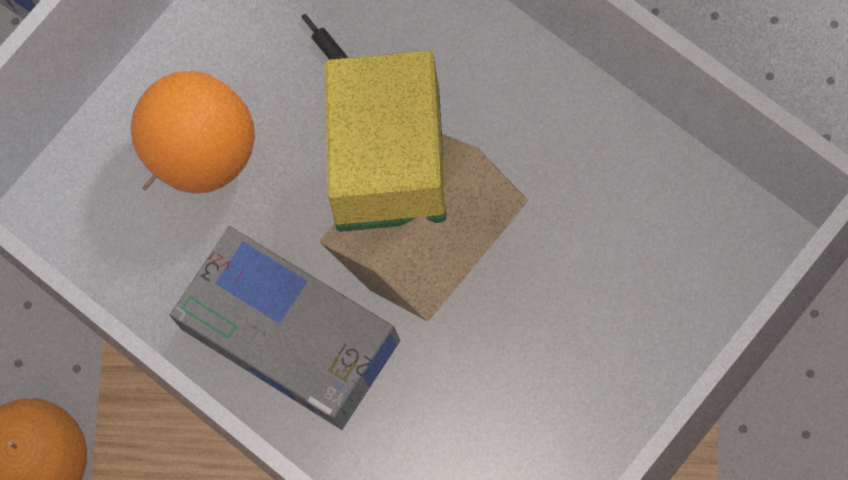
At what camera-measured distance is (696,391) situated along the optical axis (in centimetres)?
114.7

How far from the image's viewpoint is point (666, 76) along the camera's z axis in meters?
1.243

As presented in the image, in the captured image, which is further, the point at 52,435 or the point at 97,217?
the point at 97,217

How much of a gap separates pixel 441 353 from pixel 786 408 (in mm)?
188

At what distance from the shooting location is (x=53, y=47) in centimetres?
126.1

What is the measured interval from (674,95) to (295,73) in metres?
0.220

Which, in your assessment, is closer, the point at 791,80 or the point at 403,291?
the point at 403,291

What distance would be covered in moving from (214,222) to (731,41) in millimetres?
306

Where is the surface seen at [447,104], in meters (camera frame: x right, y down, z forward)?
(0.013, -0.076, 1.321)

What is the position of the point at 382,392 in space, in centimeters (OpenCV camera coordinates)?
(-2.3, 8.3, 128.1)

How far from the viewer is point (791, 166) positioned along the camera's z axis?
1.222 metres

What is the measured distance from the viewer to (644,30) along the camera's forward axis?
120.2cm

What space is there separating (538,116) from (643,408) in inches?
6.90

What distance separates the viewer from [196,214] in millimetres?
1317

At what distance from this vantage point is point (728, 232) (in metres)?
1.286

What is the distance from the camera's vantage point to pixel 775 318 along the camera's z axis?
117.7 cm

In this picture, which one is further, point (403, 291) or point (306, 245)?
point (306, 245)
